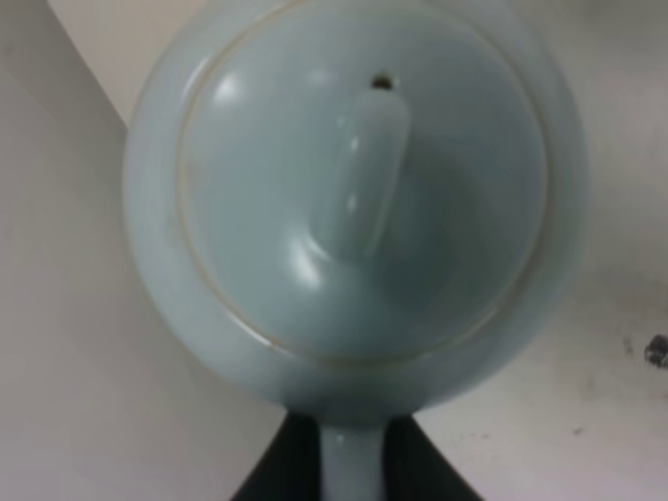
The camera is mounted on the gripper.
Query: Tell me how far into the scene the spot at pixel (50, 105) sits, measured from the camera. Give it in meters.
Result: 0.35 meters
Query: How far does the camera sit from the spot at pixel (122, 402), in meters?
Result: 0.33 meters
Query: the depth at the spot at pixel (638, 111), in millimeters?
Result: 150 millimeters
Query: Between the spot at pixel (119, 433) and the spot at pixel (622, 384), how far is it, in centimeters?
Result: 25 centimeters
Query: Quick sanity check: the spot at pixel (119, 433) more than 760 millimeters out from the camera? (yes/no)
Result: No
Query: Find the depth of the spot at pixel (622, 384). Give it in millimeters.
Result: 195 millimeters
